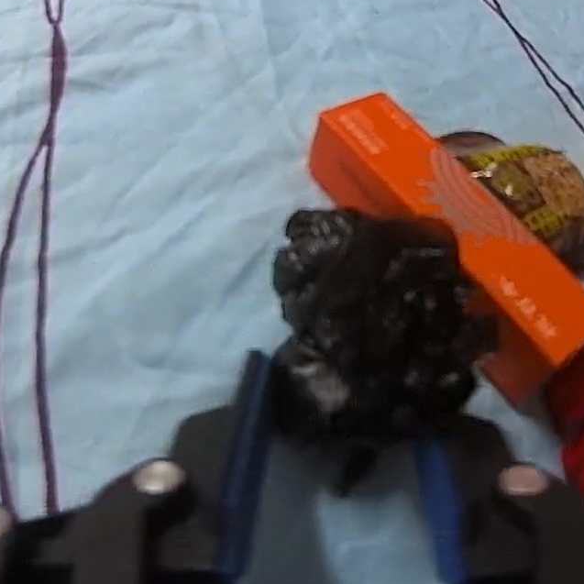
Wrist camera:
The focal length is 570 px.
far object the black plastic bag @ x=378, y=359 vs the orange carton = orange carton
width across the black plastic bag @ x=378, y=359 (mm) = 41
